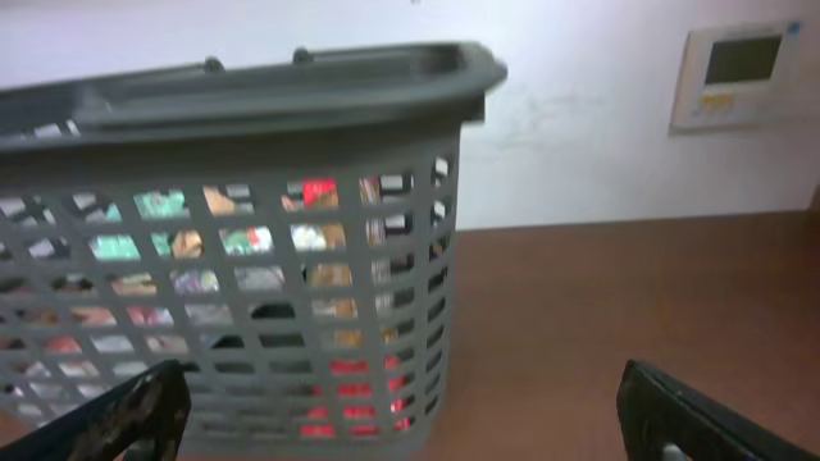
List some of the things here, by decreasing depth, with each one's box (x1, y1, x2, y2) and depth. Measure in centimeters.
- white wall thermostat: [671, 20, 802, 129], 52.8 cm
- gray plastic laundry basket: [0, 44, 505, 458], 20.2 cm

